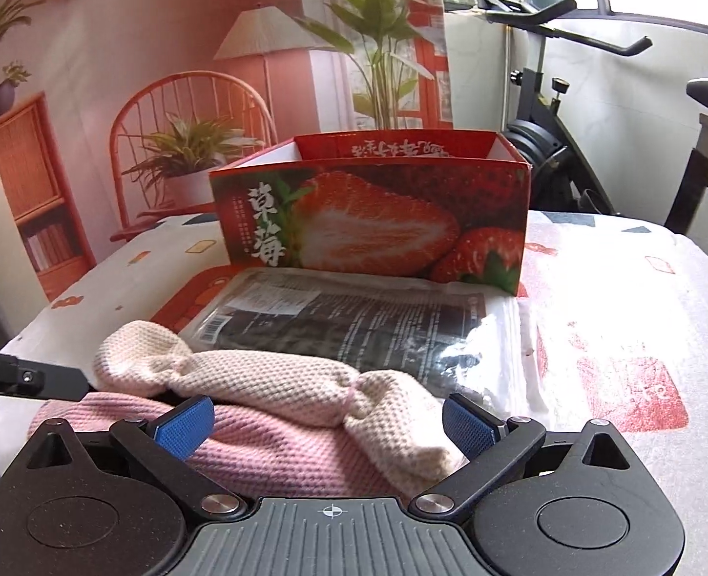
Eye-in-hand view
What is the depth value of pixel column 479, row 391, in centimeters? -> From the viewpoint of this photo, pixel column 479, row 391 is 21.4cm away.
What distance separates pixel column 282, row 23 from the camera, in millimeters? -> The depth of pixel column 282, row 23 is 703mm.
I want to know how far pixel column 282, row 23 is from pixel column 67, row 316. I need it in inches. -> Pixel column 282, row 23 and pixel column 67, row 316 sit about 30.8in from each other.
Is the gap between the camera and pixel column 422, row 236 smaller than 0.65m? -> yes
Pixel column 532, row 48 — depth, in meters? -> The range from the camera to pixel column 532, row 48 is 0.842m.
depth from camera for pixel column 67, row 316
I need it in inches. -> Pixel column 67, row 316 sits 15.2in from the camera.
